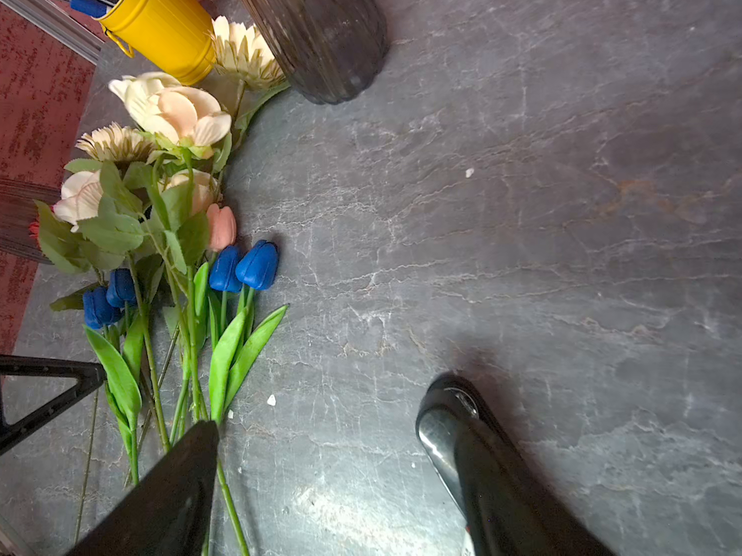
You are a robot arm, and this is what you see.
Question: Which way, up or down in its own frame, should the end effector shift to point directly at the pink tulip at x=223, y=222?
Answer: In the gripper's own frame, pointing straight at the pink tulip at x=223, y=222 requires the gripper to move down.

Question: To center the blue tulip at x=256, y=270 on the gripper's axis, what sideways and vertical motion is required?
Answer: Aligning the claw with the blue tulip at x=256, y=270 in gripper coordinates takes 7.0 centimeters left and 6.1 centimeters down.

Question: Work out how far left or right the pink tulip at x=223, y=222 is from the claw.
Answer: The left-right offset of the pink tulip at x=223, y=222 with respect to the end effector is 11.3 centimeters left.

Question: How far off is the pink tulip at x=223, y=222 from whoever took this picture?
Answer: From the lens, the pink tulip at x=223, y=222 is about 34.3 centimeters away.

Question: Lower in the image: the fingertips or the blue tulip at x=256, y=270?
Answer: In the image, the fingertips appear lower than the blue tulip at x=256, y=270.

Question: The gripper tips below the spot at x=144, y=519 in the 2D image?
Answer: No.

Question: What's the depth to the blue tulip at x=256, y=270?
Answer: As far as I can tell, the blue tulip at x=256, y=270 is 30.0 centimeters from the camera.

